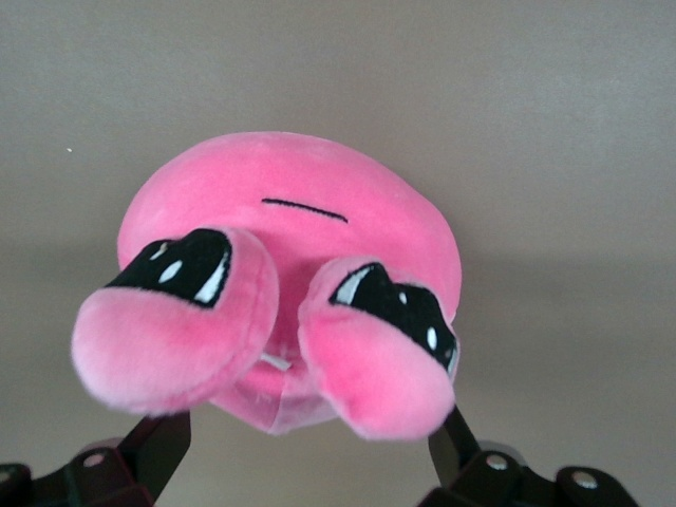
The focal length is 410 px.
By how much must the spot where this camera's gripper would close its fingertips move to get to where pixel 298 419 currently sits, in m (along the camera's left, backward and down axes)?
(0.007, -0.005, 0.008)

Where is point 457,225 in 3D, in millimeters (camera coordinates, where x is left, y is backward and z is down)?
(-86, -298, -22)

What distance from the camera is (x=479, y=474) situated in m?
0.100

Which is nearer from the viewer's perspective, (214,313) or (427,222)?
(214,313)

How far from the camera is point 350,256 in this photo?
0.151m

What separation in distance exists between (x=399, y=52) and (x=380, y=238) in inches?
6.63

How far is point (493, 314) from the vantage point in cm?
31.2

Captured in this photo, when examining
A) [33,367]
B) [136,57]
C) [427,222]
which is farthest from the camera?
[33,367]

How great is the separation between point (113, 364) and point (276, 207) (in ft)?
0.262

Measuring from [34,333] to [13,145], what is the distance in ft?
0.467

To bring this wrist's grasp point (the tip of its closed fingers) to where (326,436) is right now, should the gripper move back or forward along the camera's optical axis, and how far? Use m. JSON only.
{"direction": "forward", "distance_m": 0.170}

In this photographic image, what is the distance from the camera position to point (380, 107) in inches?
11.10

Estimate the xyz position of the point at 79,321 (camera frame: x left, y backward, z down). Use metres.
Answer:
(0.075, -0.117, 0.019)

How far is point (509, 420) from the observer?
0.330 meters

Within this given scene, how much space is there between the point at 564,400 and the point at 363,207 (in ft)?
0.875

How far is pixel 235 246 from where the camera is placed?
13.2 centimetres

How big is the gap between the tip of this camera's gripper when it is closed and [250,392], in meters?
0.025

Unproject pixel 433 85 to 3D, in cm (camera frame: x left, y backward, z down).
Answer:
(-6.4, -27.9, -11.7)

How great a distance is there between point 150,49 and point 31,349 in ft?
0.810

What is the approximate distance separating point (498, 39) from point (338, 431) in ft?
1.031

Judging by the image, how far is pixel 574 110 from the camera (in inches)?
11.08

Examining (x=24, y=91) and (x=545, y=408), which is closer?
(x=24, y=91)

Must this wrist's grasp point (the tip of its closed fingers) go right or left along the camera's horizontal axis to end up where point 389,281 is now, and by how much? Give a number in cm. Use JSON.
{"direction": "right", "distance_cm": 2.7}

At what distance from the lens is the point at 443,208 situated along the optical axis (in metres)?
0.295

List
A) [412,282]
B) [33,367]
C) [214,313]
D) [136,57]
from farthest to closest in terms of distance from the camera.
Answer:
1. [33,367]
2. [136,57]
3. [412,282]
4. [214,313]

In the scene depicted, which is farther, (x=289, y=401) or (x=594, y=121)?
(x=594, y=121)

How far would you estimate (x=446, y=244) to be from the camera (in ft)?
0.708
